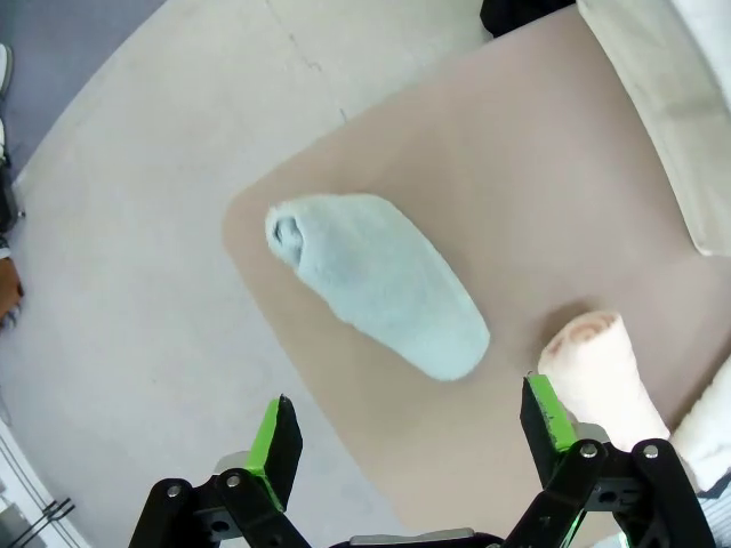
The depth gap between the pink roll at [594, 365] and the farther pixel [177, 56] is 88.7 cm.
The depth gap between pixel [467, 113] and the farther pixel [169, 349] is 111.8 cm.
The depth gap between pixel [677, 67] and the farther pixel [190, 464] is 129.4 cm.
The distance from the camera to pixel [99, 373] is 152.9 cm.
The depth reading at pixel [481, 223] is 36.0 cm.
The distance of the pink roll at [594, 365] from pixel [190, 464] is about 175.5 cm.
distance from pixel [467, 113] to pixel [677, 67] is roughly 25.8 cm
